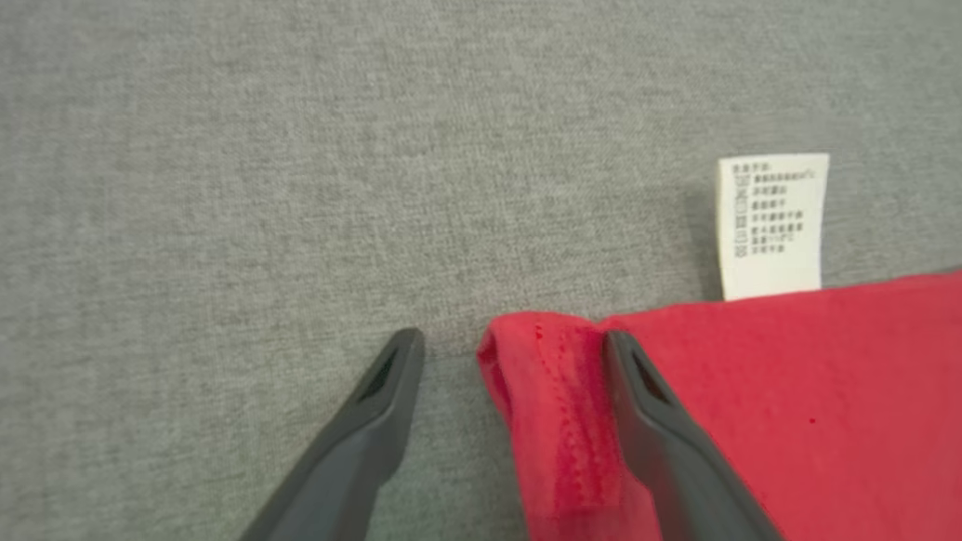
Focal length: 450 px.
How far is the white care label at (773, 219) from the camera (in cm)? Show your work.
Real size: about 3.4 cm
Edges: (771, 154), (776, 292)
Size in pixels = sqrt((776 - 771)^2 + (292 - 154)^2) = 138 px
Depth = focal length * real size / size in pixels = 450 * 3.4 / 138 = 11.1 cm
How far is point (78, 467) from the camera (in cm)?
8.0
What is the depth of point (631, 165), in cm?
11.6
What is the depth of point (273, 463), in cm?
8.6
